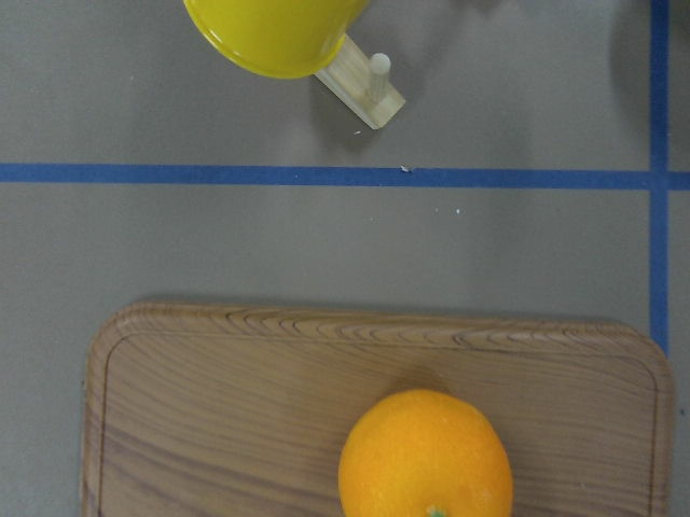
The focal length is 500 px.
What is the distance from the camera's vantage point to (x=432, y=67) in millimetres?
266

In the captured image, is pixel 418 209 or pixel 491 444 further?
pixel 418 209

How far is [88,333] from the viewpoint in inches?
10.50

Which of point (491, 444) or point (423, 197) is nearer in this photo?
point (491, 444)

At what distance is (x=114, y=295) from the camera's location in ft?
0.875

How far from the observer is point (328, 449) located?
25.3cm

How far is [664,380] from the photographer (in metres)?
0.257

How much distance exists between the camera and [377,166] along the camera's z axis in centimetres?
26.7

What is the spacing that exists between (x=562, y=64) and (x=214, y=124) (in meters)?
0.189

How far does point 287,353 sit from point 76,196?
141 mm

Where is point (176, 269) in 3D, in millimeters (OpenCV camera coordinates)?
(-90, 5, 267)

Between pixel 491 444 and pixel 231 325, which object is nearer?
pixel 491 444

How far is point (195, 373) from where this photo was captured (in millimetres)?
253

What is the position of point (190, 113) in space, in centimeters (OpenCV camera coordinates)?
(-8.2, -7.8, 26.6)

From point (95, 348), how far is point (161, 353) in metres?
0.035

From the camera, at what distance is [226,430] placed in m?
0.253

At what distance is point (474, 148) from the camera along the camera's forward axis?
0.876ft

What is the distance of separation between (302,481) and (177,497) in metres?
0.064

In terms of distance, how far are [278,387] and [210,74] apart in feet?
0.550

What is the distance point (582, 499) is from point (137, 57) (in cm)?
32.7

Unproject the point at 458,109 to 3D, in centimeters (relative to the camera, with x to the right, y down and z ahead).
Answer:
(6.1, -8.1, 26.7)
